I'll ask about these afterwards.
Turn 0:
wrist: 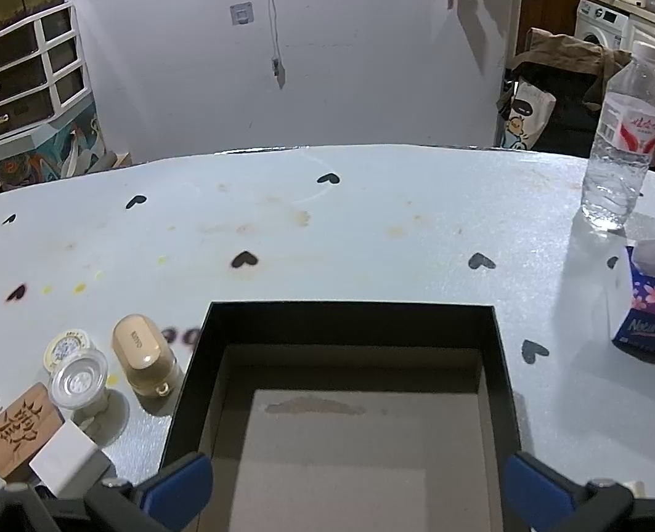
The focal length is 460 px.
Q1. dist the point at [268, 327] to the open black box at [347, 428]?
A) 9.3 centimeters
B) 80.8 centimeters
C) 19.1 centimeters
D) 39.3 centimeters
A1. A

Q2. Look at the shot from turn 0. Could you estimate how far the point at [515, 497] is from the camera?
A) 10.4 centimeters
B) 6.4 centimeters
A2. A

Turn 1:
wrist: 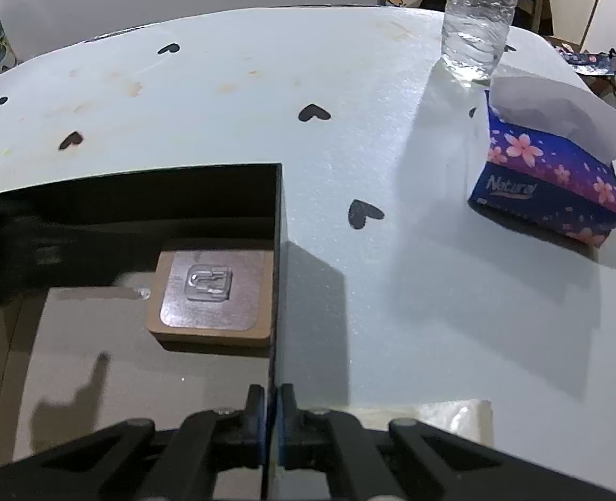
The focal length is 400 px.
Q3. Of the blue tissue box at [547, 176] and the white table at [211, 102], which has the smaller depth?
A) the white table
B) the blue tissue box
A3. B

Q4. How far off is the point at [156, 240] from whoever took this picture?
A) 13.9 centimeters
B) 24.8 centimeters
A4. B

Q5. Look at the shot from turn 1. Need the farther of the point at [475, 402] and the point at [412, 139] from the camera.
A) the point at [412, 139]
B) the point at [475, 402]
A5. A

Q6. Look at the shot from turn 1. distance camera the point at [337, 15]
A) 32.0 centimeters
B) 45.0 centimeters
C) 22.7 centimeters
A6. B

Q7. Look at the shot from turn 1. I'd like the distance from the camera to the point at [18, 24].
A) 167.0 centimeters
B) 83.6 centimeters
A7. B

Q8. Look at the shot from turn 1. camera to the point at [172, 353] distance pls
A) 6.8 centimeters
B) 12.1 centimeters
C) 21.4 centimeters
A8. C

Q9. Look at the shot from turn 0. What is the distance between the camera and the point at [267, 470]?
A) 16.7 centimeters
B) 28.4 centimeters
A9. B

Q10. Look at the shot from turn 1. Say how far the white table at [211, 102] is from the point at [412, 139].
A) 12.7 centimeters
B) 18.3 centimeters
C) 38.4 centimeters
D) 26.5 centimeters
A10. B

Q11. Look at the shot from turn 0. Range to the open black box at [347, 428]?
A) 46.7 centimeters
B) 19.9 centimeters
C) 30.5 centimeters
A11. C

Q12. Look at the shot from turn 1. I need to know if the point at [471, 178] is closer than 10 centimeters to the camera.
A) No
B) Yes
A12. A

